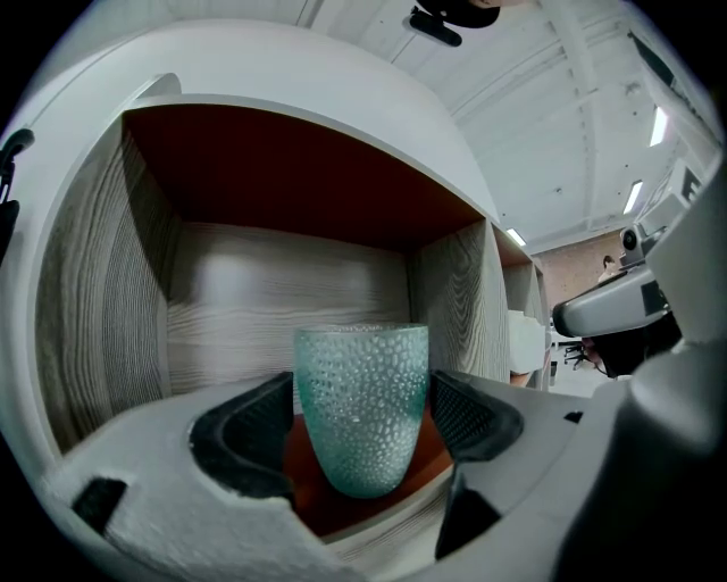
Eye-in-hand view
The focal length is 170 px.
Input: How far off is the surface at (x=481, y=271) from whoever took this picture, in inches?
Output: 6.3 in.
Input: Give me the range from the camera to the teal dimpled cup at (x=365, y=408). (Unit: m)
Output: 0.055 m.
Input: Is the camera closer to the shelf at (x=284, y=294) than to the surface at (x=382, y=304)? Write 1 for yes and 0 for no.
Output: 1
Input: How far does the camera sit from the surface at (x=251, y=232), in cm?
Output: 15.9 cm.
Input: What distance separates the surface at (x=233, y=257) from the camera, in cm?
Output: 14.7 cm.
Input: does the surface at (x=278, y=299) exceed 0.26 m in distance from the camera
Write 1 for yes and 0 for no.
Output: 0
